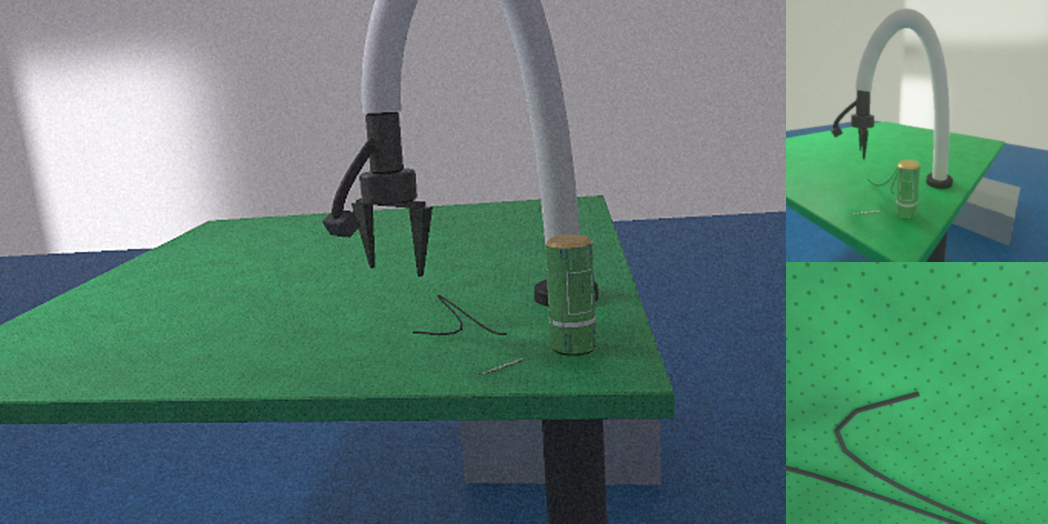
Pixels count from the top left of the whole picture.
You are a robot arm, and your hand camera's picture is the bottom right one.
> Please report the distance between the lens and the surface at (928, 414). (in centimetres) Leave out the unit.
18.3
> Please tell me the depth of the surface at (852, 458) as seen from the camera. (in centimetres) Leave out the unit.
19.8
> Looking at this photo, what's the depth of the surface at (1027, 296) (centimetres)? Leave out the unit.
14.7
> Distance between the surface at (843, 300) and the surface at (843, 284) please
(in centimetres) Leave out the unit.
0.8
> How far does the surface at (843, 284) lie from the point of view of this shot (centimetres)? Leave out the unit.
15.0
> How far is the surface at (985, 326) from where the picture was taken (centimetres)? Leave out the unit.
15.5
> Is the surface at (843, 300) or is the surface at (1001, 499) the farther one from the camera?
surface at (1001, 499)
